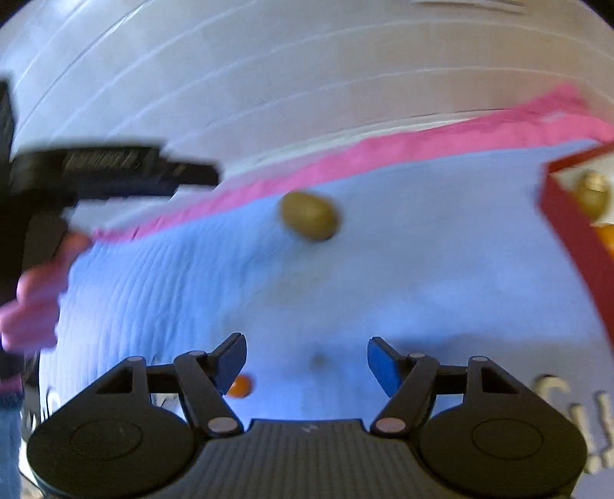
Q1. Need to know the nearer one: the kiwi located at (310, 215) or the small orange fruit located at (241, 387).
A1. The small orange fruit

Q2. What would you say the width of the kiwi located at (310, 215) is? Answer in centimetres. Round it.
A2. 7cm

